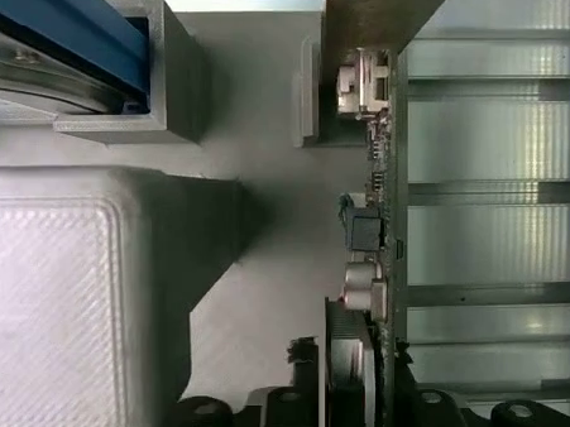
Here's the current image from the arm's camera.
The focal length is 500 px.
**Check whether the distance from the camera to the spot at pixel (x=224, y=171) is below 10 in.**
yes

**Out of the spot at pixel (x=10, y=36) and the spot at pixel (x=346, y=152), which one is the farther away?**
spot at pixel (x=346, y=152)

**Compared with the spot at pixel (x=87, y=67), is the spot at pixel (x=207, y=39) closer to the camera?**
no

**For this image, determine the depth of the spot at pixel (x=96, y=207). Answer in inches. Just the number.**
1.8

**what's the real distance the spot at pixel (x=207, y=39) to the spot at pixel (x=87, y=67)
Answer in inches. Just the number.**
3.0

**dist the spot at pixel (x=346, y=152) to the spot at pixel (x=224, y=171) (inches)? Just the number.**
1.8

